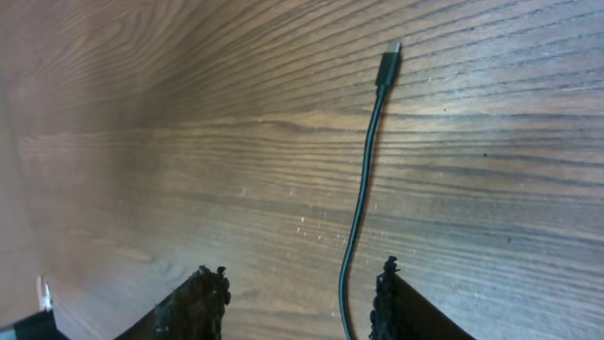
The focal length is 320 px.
| point (486, 51) depth estimate (centimeters) | 16.9 |
| depth of point (377, 15) (centimeters) | 19.8 |
| point (574, 220) vs point (249, 239) nearer | point (574, 220) |
| point (282, 229) depth estimate (centimeters) | 27.3 |
| point (256, 22) camera range (centimeters) | 25.2 |
| point (472, 18) z distance from camera (centimeters) | 17.0 |
